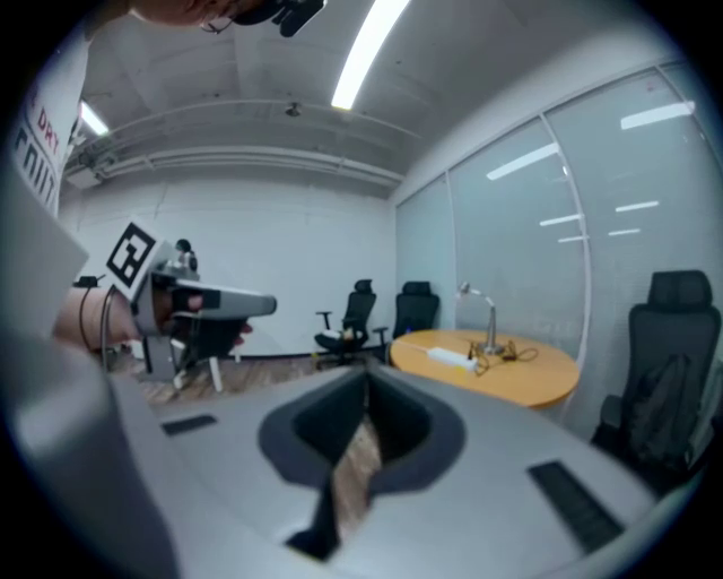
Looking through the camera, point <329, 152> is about 224.4 cm away.
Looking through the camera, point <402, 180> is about 236.8 cm away.
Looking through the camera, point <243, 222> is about 201.6 cm away.
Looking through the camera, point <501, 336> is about 102.5 cm away.
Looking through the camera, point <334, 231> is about 246.3 cm away.
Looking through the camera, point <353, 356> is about 229.3 cm away.
